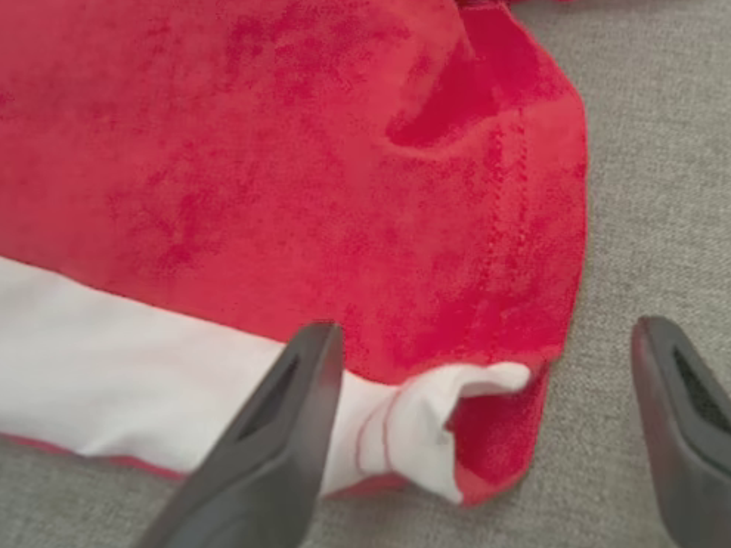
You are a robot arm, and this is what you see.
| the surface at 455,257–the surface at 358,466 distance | 4 centimeters |
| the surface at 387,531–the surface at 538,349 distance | 4 centimeters |
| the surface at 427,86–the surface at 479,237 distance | 3 centimeters |
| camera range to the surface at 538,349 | 13 centimeters |
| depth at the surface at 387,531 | 12 centimeters |
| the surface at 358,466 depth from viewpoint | 12 centimeters |
